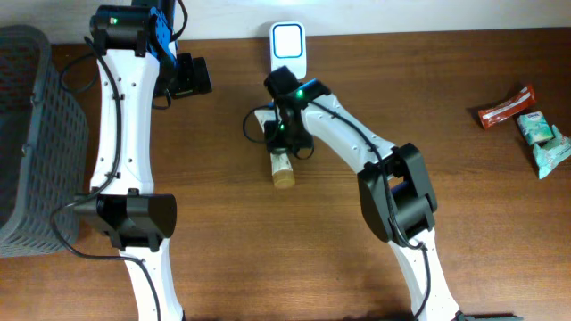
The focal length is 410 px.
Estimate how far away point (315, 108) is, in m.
0.661
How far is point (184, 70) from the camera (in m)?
0.682
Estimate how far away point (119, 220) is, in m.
0.545
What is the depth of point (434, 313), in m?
0.651
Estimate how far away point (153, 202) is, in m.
0.500
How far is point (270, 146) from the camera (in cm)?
84.1
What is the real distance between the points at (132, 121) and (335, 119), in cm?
29.7
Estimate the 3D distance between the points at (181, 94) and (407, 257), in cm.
44.2
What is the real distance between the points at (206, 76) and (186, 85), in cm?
4.4
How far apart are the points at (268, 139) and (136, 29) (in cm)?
39.6
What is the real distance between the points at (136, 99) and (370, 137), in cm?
32.2
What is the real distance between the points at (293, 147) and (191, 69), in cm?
27.7
